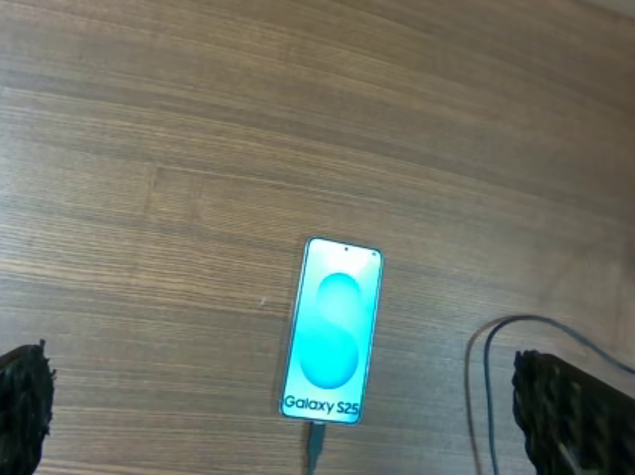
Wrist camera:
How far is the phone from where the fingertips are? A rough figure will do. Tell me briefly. 329mm.
